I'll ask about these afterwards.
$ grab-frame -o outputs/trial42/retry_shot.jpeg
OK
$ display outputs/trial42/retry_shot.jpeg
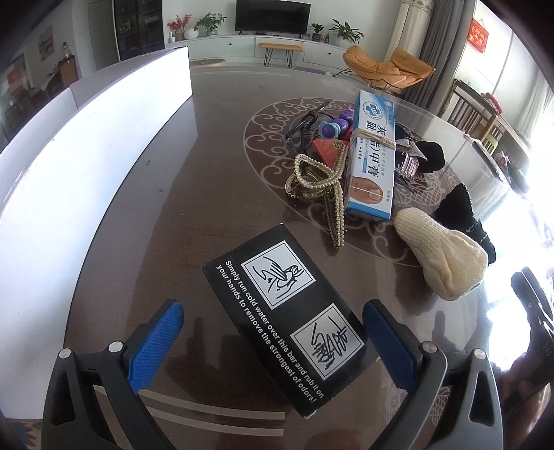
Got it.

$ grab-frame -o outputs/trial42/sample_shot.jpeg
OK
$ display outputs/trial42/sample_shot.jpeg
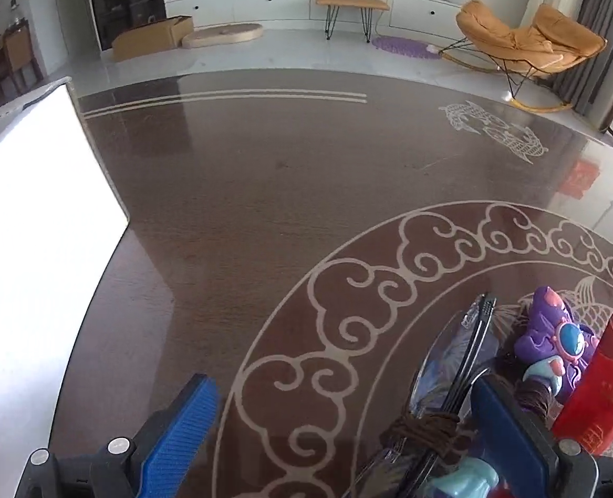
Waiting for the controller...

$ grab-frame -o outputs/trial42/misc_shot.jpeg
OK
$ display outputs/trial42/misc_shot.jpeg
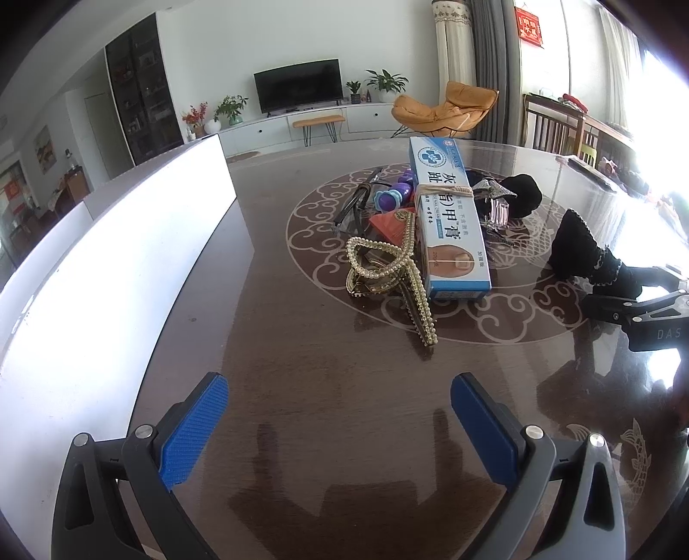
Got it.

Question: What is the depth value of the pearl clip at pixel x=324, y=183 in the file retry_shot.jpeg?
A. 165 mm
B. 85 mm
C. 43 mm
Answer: A

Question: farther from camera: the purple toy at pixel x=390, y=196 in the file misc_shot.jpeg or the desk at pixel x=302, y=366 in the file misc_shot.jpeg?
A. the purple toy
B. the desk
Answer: A

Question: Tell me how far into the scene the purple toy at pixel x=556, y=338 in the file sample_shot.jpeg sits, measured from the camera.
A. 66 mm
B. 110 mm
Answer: B

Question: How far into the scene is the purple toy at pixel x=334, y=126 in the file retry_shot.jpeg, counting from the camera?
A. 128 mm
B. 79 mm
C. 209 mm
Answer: C

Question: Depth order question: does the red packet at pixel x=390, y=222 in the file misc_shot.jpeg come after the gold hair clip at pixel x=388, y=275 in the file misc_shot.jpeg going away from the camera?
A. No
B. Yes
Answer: B

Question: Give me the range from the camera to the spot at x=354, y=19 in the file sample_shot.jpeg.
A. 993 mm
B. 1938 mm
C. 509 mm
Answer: B

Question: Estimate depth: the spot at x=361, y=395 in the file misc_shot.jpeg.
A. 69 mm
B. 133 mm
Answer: B

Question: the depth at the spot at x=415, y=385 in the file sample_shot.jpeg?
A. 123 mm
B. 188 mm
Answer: A

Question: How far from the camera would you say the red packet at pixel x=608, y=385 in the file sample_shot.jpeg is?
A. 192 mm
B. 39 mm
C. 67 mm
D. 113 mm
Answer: C

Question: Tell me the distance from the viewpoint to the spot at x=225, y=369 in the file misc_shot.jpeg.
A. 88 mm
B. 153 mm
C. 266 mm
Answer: B

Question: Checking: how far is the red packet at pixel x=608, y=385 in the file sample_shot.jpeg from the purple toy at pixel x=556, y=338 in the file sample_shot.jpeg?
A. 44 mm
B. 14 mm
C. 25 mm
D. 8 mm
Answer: A

